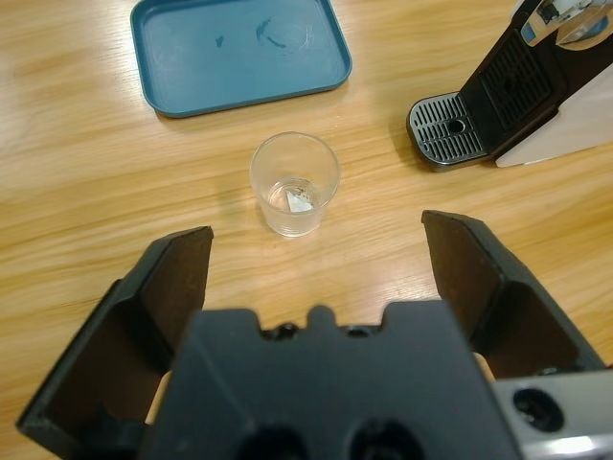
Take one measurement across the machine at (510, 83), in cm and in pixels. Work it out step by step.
Physical size ~ 13.9 cm
Opposite edges: (510, 24), (510, 165)
Size in pixels = 165 - 24 = 141 px
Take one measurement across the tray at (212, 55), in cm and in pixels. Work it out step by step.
Physical size ~ 24.1 cm
Opposite edges: (138, 63), (338, 26)
Size in pixels = sqrt((338 - 138)**2 + (63 - 26)**2) = 203 px
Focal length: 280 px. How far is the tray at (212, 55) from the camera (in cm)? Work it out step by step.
Distance from the camera = focal length * physical size / size in pixels = 280 * 24.1 / 203 = 33.2 cm
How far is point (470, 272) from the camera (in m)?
0.089
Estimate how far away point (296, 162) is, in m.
0.314
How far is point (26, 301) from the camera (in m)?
0.260
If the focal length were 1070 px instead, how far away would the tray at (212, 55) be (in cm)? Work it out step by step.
Distance from the camera = focal length * physical size / size in pixels = 1070 * 24.1 / 203 = 127.0 cm
